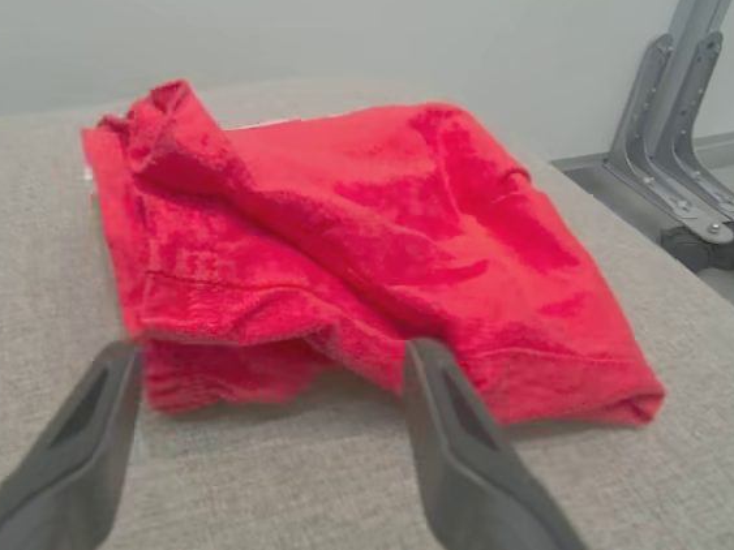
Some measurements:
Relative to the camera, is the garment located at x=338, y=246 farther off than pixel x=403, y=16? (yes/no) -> No
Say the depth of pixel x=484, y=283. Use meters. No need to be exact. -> 0.19 m
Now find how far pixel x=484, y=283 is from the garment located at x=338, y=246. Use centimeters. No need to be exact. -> 5 cm
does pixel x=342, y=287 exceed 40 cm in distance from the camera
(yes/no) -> No
